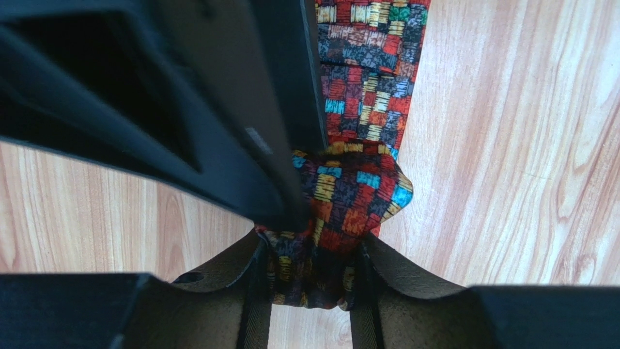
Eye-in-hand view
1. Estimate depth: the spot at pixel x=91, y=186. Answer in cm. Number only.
16.0
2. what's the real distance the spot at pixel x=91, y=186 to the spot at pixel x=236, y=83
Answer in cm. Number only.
15.0
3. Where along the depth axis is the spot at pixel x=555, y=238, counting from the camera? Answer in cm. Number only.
15.2
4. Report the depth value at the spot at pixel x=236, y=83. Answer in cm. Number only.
5.1
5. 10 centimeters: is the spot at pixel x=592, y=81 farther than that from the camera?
yes
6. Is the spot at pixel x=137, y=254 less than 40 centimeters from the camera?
yes
